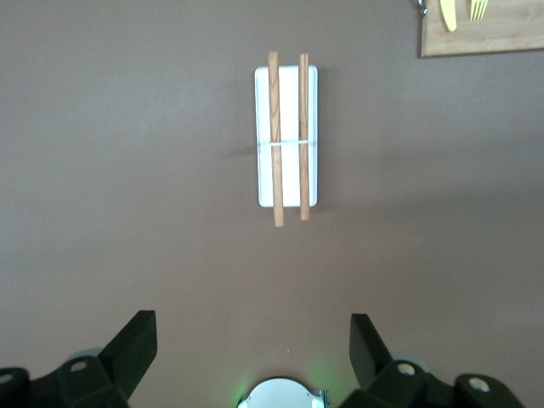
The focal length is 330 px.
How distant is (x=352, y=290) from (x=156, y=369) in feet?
1.48

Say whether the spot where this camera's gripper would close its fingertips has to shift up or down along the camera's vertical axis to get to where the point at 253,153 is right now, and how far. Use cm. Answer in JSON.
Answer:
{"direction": "up", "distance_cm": 16.0}

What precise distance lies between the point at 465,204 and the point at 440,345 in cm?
29.8

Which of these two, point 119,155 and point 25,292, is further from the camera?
point 25,292

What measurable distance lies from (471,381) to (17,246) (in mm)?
792

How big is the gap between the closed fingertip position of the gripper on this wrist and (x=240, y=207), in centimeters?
46.1

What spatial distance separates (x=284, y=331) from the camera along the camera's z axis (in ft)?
2.22

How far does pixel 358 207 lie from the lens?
0.61 m

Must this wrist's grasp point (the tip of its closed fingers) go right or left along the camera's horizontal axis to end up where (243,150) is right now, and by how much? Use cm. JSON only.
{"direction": "left", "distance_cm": 4.6}

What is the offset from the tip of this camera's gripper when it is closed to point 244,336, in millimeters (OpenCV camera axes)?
(-52, 204, 517)

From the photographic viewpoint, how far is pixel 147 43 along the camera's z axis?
1.822 feet

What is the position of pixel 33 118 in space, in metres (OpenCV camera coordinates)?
(-0.435, -0.161, 0.589)

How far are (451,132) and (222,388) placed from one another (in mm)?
692

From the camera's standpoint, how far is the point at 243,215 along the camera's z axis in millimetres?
621

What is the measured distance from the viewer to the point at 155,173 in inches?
23.91

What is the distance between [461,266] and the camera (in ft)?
2.07

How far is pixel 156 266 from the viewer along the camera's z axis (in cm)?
65.0

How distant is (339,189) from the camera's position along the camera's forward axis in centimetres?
60.4

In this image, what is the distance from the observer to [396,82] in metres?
0.56

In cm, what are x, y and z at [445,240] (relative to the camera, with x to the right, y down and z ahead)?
(32.4, 6.3, 62.0)

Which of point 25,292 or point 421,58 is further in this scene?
point 25,292

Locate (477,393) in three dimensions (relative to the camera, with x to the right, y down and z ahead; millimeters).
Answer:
(57, 52, 92)

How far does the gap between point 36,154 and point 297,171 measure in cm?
48.5

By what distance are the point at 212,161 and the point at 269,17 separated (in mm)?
261

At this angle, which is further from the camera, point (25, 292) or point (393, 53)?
point (25, 292)
